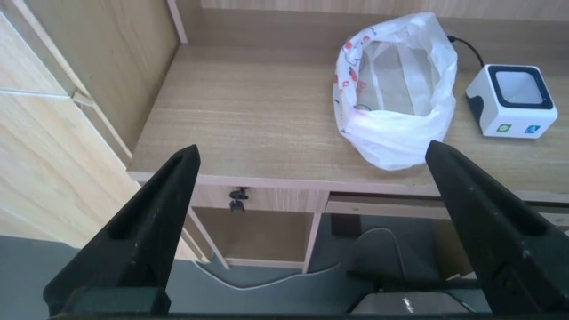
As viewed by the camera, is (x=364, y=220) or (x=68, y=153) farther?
(x=364, y=220)

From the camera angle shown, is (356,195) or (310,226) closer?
(356,195)

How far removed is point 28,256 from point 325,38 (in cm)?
127.1

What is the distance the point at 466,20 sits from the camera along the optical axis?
688 mm

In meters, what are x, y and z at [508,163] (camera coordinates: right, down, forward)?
(0.356, -0.006, 0.460)

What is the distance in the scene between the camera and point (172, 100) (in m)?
0.523

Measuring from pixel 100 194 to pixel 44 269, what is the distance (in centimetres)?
72.2

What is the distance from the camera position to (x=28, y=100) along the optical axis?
38.9 cm

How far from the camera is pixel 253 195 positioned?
502 millimetres

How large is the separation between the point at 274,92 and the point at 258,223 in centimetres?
58.1

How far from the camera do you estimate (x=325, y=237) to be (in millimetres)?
1111

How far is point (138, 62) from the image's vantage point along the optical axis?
0.493 m

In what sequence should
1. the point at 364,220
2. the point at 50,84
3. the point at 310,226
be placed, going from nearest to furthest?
the point at 50,84, the point at 310,226, the point at 364,220

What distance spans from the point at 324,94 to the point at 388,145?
17.9 centimetres

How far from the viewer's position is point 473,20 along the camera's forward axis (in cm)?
68.6

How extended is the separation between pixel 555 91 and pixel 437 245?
2.211 feet

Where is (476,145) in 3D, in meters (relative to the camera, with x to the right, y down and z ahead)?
(0.318, -0.035, 0.478)

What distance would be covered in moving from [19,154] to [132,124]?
0.684 feet

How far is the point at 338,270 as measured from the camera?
1044 mm

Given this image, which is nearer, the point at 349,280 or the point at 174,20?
the point at 174,20

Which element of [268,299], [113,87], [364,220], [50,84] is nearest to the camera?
[50,84]

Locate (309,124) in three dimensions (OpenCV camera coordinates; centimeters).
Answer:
(4.6, -7.1, 49.7)

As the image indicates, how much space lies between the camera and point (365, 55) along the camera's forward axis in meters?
0.567
